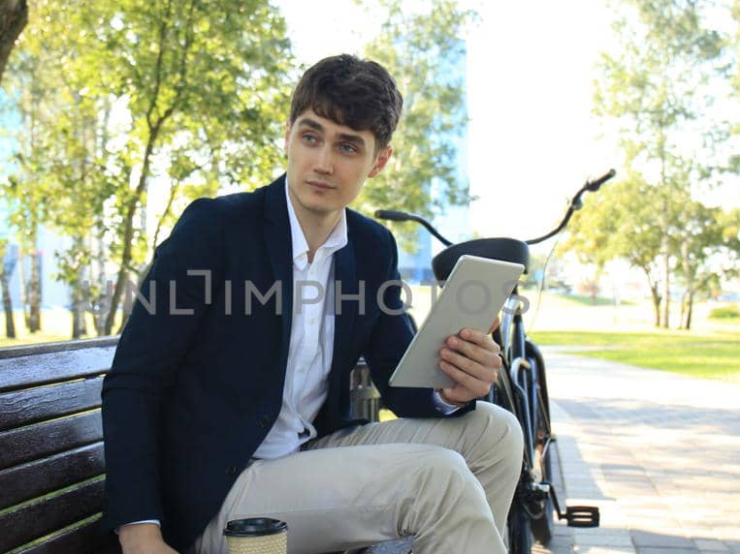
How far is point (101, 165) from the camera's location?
11.2 meters

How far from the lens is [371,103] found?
2492 mm

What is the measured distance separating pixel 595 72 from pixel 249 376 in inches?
1537

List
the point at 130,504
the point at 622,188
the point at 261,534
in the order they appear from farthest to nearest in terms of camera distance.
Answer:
the point at 622,188 > the point at 130,504 > the point at 261,534

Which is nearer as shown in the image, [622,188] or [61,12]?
[61,12]

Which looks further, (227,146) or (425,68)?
(425,68)

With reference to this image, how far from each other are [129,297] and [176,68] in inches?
129

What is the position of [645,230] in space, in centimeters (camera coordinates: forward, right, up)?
(4262, 1054, 176)

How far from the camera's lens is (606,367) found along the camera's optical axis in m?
19.3

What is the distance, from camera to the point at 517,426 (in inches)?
105

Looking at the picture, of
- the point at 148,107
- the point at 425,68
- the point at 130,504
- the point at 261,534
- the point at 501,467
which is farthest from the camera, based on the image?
the point at 425,68

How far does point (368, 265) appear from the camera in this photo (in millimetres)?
2750

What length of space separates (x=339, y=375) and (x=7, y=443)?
0.85 m

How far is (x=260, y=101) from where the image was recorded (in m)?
11.1

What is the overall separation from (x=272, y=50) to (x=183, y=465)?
9552 mm

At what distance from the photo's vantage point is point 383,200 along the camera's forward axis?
29.2m

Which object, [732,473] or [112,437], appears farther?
[732,473]

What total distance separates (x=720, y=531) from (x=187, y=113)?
22.6ft

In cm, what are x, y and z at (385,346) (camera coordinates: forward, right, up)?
(289, 4, -18)

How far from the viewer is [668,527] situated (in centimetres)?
573

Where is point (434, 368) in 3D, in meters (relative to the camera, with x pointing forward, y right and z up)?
(2.50, 0.14, -0.21)

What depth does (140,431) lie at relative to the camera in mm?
2128

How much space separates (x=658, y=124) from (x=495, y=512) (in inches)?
1516
